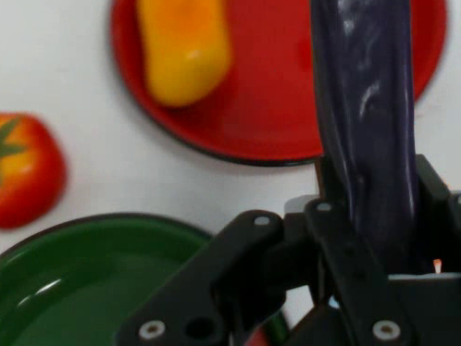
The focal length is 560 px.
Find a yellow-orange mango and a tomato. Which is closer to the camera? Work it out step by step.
Yellow-orange mango: pixel (181, 27), depth ~ 38.3 cm
Tomato: pixel (18, 170), depth ~ 33.6 cm
Depths: 33.6 < 38.3
Answer: tomato
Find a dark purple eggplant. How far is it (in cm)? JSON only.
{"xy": [361, 78], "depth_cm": 16.6}
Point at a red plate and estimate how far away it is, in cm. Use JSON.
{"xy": [266, 119], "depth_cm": 40.4}
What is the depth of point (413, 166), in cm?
16.7
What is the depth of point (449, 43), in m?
0.430
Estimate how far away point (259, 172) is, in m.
0.394
